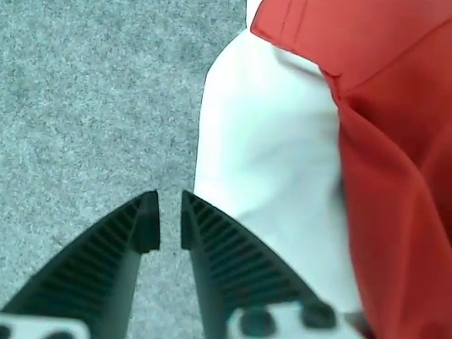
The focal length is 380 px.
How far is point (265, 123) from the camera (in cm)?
16.8
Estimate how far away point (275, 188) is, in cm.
16.0
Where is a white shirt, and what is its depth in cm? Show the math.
Pixel: (267, 170)
Edges: (197, 161), (336, 144)
Span in pixels = sqrt((336 - 197)^2 + (161 - 144)^2) = 140 px
True span: about 6.3 cm
Distance from the camera = focal length * true span / span in pixels = 380 * 6.3 / 140 = 17.1 cm
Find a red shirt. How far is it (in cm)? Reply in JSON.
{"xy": [385, 61], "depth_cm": 14.2}
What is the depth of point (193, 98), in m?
0.22
